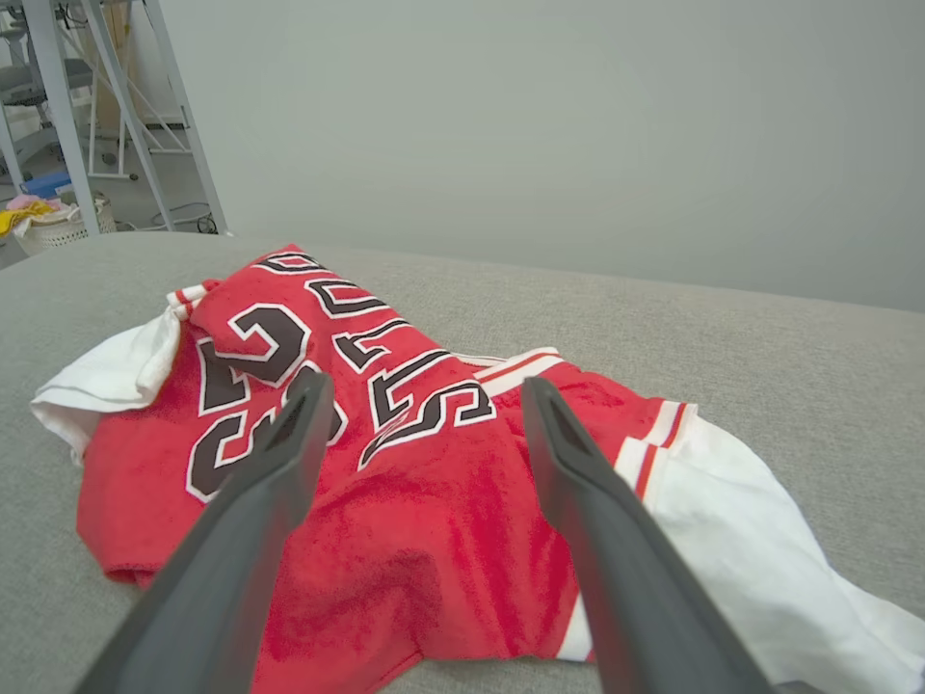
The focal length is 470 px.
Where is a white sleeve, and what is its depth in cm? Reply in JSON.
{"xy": [109, 382], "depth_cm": 24.5}
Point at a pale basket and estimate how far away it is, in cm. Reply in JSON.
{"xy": [66, 227], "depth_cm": 136.8}
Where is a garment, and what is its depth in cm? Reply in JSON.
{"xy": [426, 572], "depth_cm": 16.6}
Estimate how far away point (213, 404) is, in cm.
23.9
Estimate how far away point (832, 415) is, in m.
0.250
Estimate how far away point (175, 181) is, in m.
2.117
